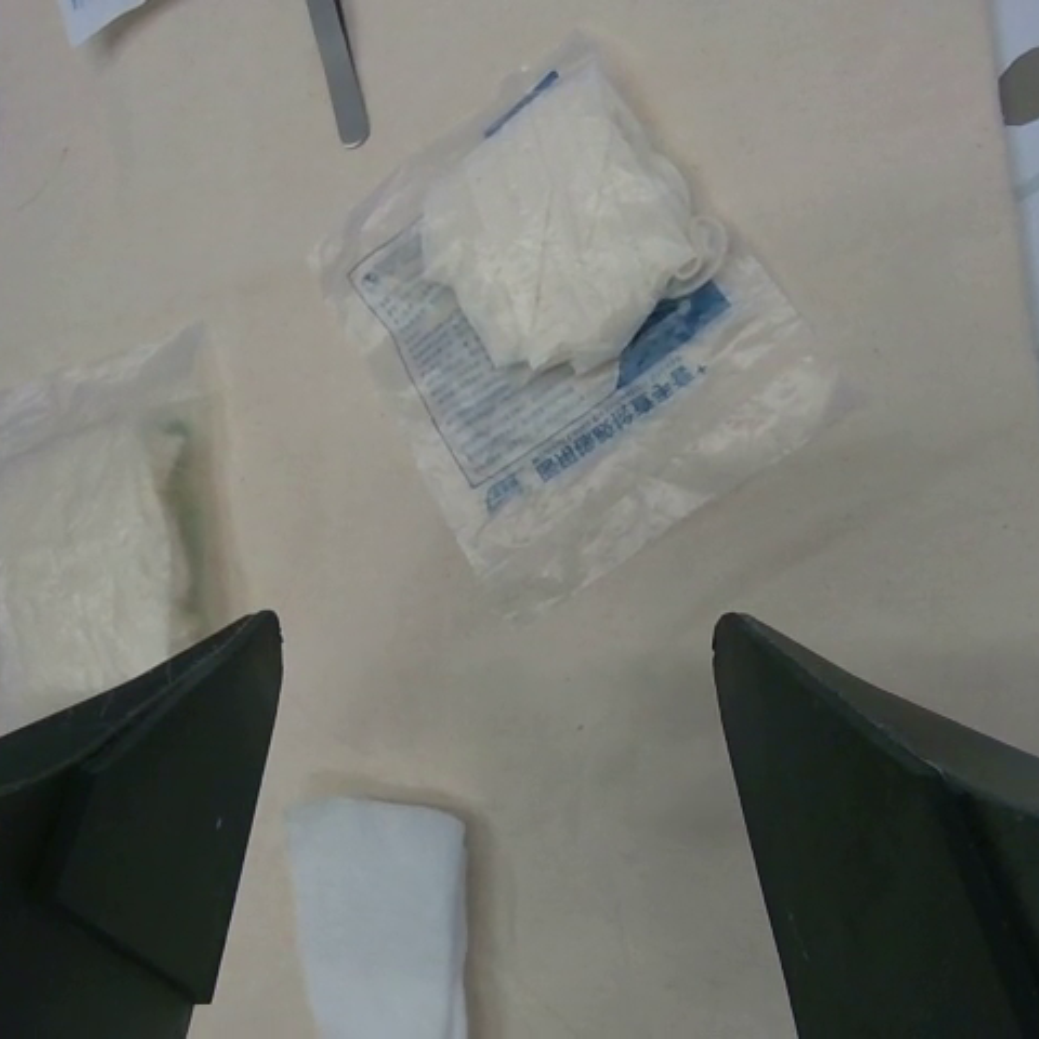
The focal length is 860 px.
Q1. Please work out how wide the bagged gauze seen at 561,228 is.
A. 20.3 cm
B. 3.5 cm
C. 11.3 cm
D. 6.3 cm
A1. D.

